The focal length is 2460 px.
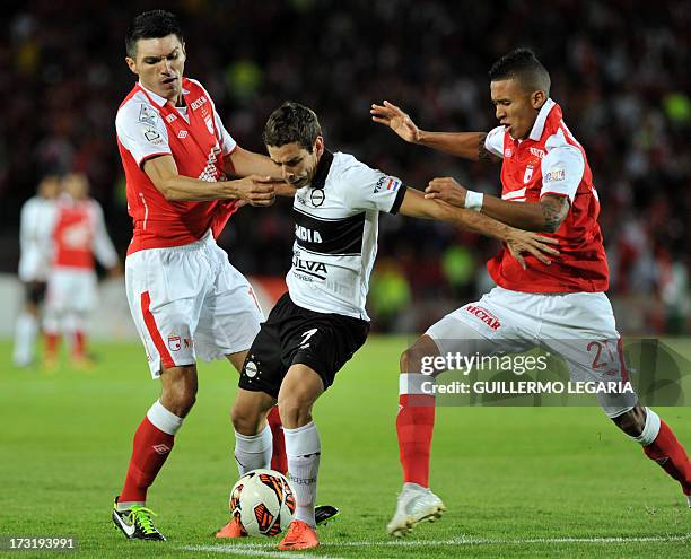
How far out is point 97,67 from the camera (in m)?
49.5

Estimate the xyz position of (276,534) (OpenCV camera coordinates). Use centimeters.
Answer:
(-36, 133, 1277)

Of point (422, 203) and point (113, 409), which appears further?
point (113, 409)

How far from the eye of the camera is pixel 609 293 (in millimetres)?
45625

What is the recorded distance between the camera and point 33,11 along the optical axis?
52000 mm

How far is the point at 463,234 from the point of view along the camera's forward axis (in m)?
47.7

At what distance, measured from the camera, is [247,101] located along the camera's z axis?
49.4 meters

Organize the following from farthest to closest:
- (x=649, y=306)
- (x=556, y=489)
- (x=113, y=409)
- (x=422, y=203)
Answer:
(x=649, y=306)
(x=113, y=409)
(x=556, y=489)
(x=422, y=203)

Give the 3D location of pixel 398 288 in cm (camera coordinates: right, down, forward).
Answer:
(100, 17, 4681)

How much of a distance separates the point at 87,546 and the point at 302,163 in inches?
85.7

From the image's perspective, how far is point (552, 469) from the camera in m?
18.1

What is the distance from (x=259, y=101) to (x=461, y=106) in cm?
405

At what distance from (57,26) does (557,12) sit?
1065 centimetres

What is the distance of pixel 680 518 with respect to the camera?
44.8 feet

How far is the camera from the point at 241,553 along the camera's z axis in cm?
1148

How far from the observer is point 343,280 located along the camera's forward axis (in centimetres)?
1280

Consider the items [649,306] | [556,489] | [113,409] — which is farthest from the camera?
[649,306]

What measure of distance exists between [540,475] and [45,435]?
6.22 m

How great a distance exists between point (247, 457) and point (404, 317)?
34.0 m

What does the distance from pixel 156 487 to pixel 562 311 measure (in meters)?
4.00

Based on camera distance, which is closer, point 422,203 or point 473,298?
point 422,203

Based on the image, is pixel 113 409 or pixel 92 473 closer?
pixel 92 473

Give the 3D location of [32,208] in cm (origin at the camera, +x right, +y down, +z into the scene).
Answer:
(-452, -103, 3541)
